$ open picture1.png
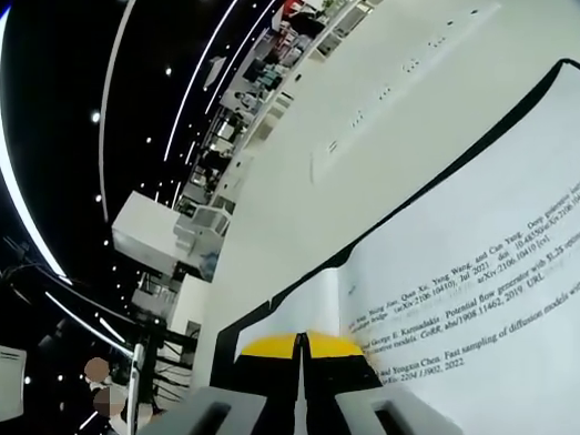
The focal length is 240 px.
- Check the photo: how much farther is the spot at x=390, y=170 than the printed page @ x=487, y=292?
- 96 mm
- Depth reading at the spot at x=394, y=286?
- 89 mm
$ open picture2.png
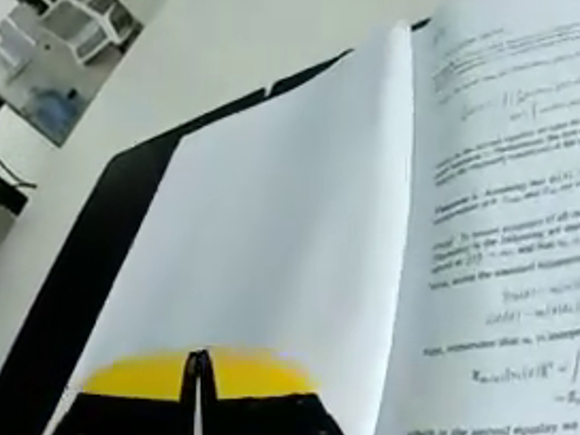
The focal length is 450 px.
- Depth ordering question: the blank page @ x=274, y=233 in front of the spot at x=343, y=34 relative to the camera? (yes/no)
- yes
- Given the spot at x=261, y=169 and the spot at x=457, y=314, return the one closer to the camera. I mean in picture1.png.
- the spot at x=457, y=314
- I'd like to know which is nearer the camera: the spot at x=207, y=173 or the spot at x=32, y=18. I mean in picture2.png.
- the spot at x=207, y=173
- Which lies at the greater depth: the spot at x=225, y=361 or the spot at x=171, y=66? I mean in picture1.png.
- the spot at x=171, y=66
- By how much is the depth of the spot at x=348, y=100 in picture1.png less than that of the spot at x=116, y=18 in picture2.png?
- 2442 mm
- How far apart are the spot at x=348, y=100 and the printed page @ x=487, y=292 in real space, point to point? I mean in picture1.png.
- 298 mm
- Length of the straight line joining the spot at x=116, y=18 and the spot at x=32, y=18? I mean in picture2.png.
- 945 mm
